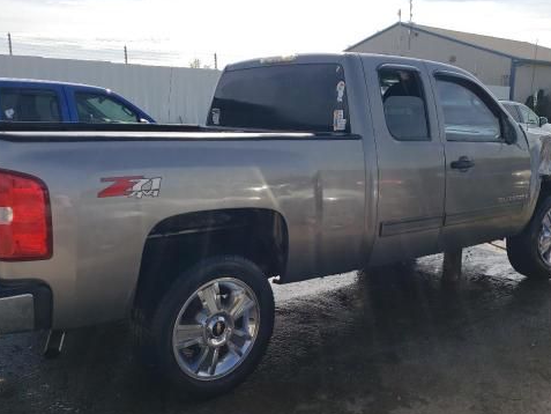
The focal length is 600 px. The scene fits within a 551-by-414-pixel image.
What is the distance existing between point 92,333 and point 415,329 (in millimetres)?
2464

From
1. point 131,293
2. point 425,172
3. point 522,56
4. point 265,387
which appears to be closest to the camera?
point 131,293

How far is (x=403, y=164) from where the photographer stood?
4.22 metres

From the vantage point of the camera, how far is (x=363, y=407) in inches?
136

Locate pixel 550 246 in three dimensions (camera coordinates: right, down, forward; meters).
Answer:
(2.67, 0.39, 5.96)

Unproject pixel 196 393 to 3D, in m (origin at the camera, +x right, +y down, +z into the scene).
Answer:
(-0.45, 1.06, 3.39)

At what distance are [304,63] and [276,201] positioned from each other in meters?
1.34

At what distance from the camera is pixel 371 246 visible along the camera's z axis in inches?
163

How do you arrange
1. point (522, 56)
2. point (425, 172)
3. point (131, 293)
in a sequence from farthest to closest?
1. point (522, 56)
2. point (425, 172)
3. point (131, 293)

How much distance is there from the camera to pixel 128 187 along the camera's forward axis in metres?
2.92

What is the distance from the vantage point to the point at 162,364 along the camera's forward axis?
10.7 feet

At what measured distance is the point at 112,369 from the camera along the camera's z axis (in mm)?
3844

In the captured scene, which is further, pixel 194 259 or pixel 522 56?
pixel 522 56

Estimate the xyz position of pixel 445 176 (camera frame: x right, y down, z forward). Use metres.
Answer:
(1.26, -0.23, 4.55)

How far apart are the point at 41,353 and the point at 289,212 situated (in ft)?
6.62

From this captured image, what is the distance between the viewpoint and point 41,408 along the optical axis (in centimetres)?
334

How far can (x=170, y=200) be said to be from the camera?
3.07 metres

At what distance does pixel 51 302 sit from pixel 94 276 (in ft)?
0.75

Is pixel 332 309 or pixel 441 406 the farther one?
pixel 332 309

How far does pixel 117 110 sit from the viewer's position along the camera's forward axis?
25.0 feet

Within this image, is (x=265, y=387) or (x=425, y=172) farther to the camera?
(x=425, y=172)

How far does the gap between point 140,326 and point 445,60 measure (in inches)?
1476

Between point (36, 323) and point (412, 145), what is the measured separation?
9.10 ft
